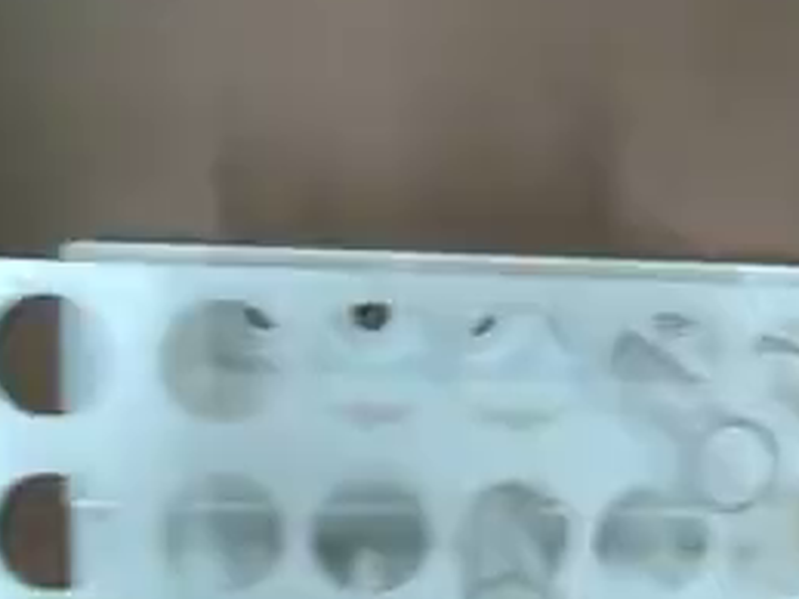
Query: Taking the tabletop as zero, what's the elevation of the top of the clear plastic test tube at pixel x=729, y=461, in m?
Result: 0.098
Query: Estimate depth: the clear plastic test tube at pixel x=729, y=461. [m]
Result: 0.235
